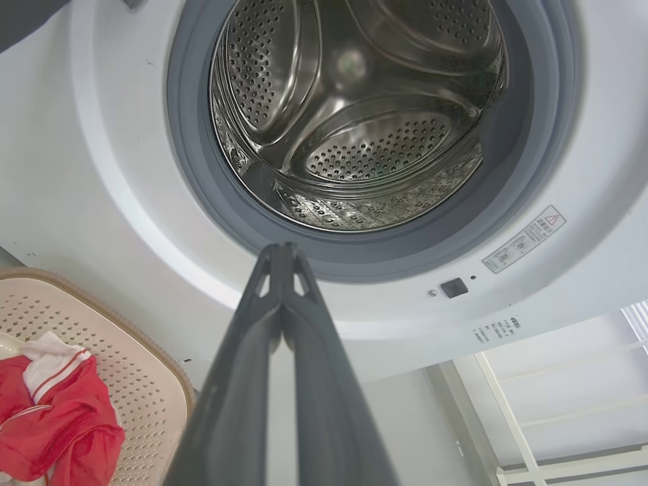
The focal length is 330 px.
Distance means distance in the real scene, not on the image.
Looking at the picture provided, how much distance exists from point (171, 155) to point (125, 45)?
10.4cm

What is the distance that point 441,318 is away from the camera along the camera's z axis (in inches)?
16.27

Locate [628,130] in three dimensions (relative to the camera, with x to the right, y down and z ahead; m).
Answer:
(0.240, -0.089, 0.277)

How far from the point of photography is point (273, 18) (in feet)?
1.927

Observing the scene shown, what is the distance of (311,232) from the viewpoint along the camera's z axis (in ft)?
1.461

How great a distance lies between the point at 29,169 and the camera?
32.6 centimetres

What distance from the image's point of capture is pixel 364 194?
0.750 meters

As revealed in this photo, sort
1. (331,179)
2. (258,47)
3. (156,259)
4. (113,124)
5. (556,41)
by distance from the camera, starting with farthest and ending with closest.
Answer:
(331,179) → (258,47) → (156,259) → (113,124) → (556,41)

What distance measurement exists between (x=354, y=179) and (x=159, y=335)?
0.509 meters

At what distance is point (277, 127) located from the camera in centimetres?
69.5

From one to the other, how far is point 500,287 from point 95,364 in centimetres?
51.2

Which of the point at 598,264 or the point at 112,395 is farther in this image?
the point at 112,395

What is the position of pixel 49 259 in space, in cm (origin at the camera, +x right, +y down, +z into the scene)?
(-36.9, 2.3, 41.0)

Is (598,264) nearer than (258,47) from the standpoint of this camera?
Yes

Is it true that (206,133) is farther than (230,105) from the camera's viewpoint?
No

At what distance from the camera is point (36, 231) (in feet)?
1.252

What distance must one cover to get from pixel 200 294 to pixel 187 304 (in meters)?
0.033

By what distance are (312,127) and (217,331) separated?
17.66 inches

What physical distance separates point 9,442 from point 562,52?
0.561 m

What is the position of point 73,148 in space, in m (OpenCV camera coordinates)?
(-0.253, -0.096, 0.308)

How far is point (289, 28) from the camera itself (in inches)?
23.09

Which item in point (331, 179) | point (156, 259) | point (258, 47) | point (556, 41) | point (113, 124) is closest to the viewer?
point (556, 41)

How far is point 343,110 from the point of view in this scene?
665mm
